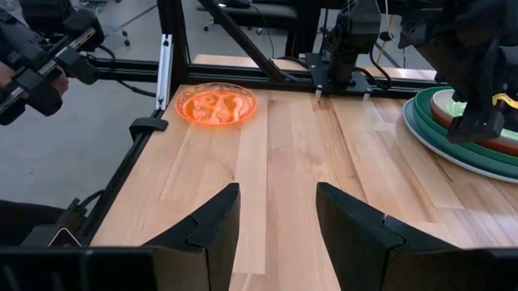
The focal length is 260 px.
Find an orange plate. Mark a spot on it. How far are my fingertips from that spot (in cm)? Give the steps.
Where the fingertips would meet: at (283, 192), depth ≈ 10.9 cm
Orange plate: at (214, 104), depth ≈ 51.0 cm
Forward = object depth - fingertip depth = 51.0 - 10.9 = 40.1 cm
Right of the fingertips ≈ -9.3 cm
Down from the fingertips ≈ -10.2 cm
Total distance = sqrt(forward^2 + right^2 + down^2) = sqrt(40.1^2 + (-9.3)^2 + (-10.2)^2) = 42.4 cm
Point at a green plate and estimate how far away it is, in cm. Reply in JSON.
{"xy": [425, 95], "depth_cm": 49.4}
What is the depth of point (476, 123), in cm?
32.2
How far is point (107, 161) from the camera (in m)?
1.508
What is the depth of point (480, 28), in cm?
27.5
